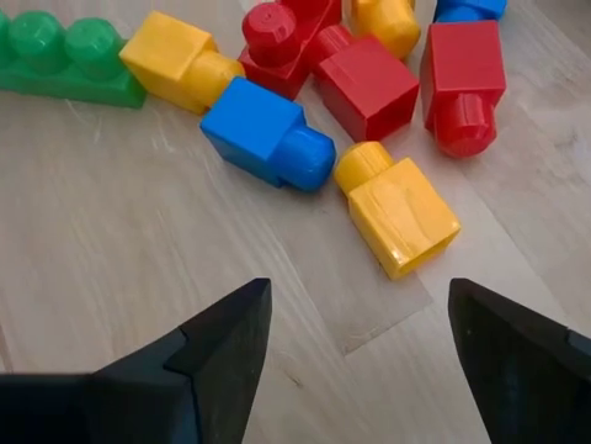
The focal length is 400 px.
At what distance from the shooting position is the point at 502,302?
85 mm

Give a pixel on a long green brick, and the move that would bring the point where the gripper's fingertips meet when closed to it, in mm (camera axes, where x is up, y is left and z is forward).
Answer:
[32, 52], offset (106, 153, 106)

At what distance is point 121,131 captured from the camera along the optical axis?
0.754ft

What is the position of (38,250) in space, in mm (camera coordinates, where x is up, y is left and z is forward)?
(-15, 132, 214)

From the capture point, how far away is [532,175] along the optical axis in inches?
7.31

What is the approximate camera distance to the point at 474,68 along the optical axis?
17.3 cm

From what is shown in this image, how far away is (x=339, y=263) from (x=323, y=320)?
2.7 centimetres

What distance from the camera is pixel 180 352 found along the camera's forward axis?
66 millimetres

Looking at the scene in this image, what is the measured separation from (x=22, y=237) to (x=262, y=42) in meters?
0.16

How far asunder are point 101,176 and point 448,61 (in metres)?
0.19

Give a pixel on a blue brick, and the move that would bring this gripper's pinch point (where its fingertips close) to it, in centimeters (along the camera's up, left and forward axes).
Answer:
[267, 136], offset (5.7, 3.0, 7.1)

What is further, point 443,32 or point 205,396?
point 443,32

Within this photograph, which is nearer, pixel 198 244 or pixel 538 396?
pixel 538 396

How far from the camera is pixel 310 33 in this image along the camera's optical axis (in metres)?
0.20

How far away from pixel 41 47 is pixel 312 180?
0.514 ft

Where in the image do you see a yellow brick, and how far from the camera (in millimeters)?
[400,211], 159 millimeters

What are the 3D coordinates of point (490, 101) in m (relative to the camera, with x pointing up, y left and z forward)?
(0.054, -0.088, 0.174)

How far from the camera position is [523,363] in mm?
69

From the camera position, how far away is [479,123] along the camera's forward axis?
170 millimetres
